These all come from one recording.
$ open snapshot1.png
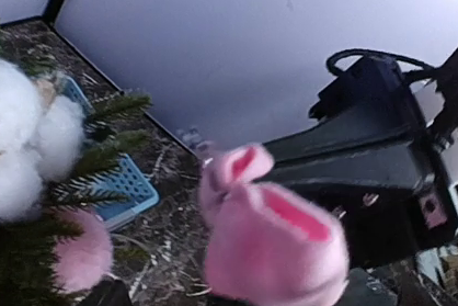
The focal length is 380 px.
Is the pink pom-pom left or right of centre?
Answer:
left
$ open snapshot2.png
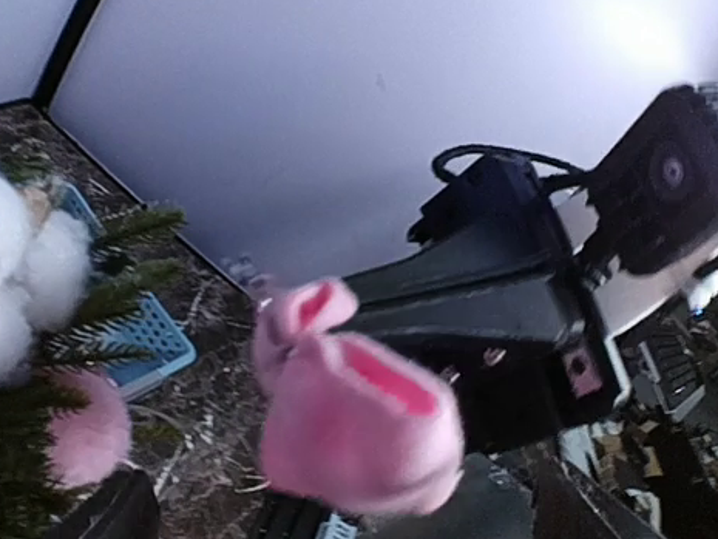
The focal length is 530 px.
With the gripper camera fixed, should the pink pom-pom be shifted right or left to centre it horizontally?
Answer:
right
